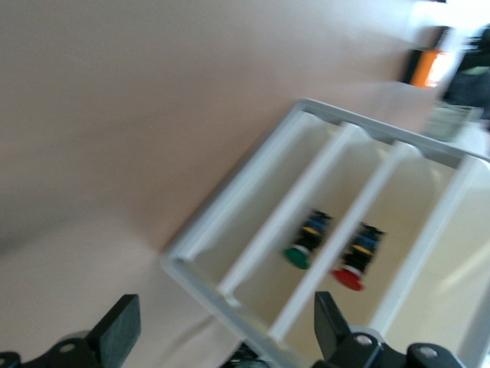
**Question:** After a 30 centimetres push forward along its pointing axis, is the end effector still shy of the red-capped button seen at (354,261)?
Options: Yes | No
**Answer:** No

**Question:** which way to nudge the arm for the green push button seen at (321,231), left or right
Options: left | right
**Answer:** right

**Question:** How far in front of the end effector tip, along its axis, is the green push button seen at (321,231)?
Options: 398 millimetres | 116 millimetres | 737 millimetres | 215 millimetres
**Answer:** 215 millimetres

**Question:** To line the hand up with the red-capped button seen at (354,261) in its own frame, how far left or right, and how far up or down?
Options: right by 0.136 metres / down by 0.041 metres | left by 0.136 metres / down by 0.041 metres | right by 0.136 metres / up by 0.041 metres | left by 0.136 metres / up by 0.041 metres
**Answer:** right by 0.136 metres / down by 0.041 metres

